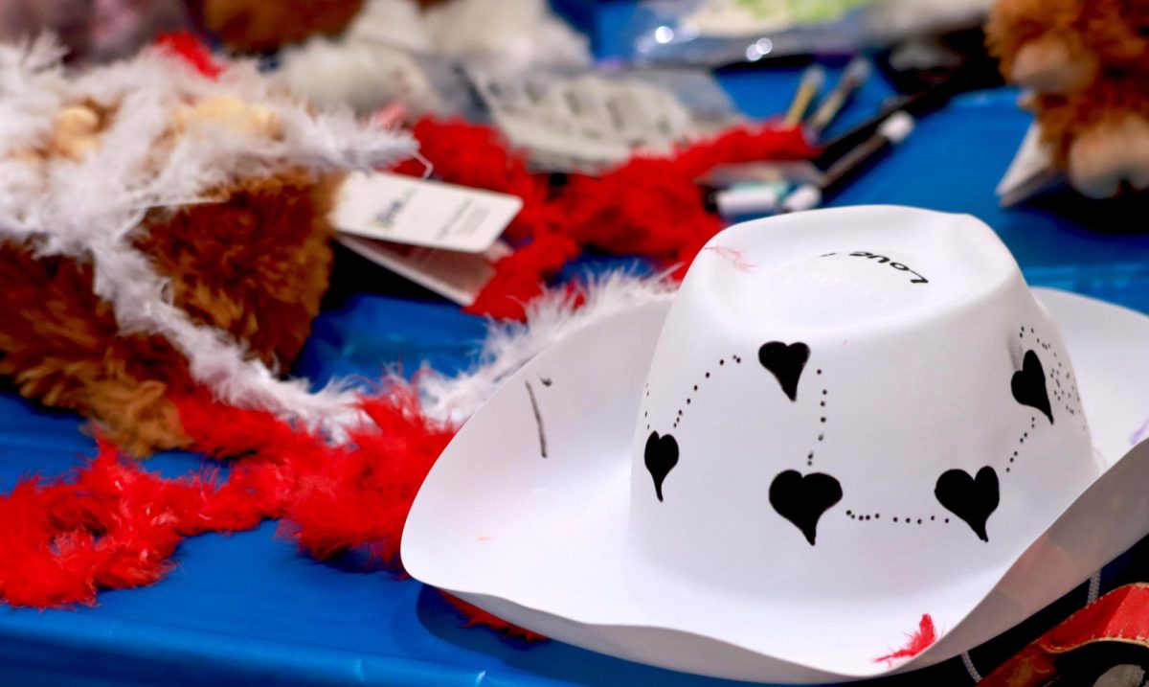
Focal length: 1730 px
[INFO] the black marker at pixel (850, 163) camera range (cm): 109.6
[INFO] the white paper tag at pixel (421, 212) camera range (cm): 101.6
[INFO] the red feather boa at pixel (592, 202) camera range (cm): 104.4
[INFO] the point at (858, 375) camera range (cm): 69.0
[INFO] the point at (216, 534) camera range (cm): 81.9
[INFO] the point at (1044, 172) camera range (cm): 101.8
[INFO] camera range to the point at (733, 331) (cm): 70.2
